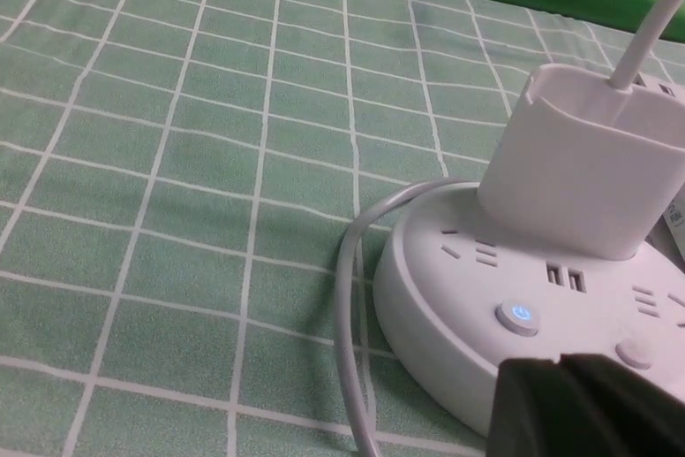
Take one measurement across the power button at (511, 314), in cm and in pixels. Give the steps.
True span ≈ 1.6 cm
Opposite edges: (496, 307), (538, 328)
Span in the image = √((538 − 496)² + (328 − 307)²) = 47 px
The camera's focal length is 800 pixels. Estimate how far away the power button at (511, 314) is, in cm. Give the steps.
Distance = focal length × true span / span in the image = 800 × 1.6 / 47 = 27.2 cm
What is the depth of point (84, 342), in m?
0.28
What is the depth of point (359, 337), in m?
0.31
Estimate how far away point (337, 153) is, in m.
0.41
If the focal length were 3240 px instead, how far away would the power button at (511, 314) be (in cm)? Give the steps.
Distance = focal length × true span / span in the image = 3240 × 1.6 / 47 = 110.3 cm
